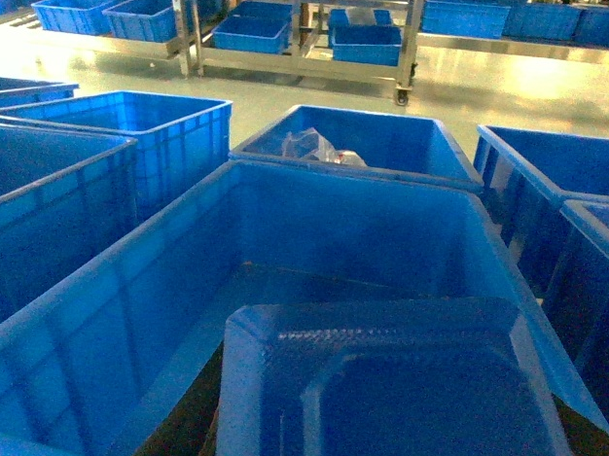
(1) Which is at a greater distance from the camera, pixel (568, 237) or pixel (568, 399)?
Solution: Pixel (568, 237) is further.
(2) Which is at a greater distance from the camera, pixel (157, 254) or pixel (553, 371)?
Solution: Pixel (157, 254) is further.
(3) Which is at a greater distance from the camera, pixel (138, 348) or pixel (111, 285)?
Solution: Pixel (138, 348) is further.
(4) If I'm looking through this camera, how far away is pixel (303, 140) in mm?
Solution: That's 773 mm.
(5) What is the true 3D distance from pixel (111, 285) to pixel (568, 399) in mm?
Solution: I'd say 302 mm.
